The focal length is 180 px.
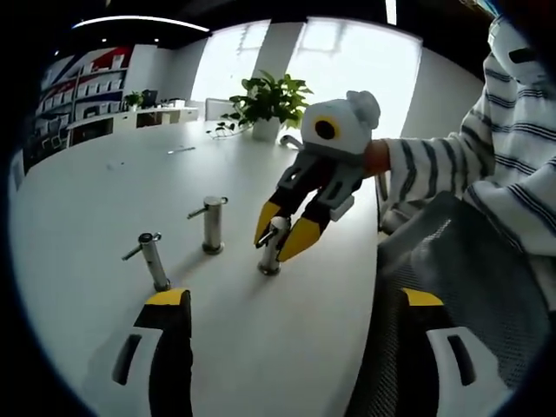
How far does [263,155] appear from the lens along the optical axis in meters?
0.595

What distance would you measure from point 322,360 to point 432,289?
0.163 metres

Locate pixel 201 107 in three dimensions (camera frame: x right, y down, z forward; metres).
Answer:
(-1.830, -2.173, 3.014)

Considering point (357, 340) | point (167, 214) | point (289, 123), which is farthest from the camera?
point (289, 123)

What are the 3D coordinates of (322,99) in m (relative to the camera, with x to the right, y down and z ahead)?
(0.426, -1.526, 2.118)

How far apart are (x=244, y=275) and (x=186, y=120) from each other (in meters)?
3.245

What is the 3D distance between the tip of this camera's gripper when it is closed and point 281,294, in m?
0.069

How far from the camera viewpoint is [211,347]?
10.9 cm

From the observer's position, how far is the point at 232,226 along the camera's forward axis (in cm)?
24.9

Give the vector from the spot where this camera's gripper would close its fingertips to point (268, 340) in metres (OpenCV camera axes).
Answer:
(-0.023, 0.051, 0.014)

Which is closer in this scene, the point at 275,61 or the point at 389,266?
the point at 389,266

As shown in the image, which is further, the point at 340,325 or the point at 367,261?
the point at 367,261

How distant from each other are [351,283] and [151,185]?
1.220 ft

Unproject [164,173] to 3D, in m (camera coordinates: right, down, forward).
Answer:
(-0.273, -0.086, 0.324)

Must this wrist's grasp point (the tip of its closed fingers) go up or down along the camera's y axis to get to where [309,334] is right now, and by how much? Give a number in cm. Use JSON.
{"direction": "down", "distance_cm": 5.4}

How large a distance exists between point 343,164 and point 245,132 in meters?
0.906

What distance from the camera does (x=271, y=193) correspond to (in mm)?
368

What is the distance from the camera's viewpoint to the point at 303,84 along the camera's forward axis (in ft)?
2.276

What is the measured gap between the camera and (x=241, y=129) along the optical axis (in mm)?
1002

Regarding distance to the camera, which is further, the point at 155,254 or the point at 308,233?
the point at 308,233

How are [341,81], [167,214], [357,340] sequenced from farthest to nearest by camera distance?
[341,81] > [167,214] > [357,340]

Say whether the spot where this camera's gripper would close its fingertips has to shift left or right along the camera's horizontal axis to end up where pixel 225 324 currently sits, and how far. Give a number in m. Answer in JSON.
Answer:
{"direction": "left", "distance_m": 0.060}

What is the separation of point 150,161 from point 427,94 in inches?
108.36

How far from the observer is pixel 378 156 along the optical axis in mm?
227

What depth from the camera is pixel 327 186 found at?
19.5 cm

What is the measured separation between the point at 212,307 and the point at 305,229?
0.115 meters

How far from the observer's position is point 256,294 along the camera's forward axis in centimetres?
16.9
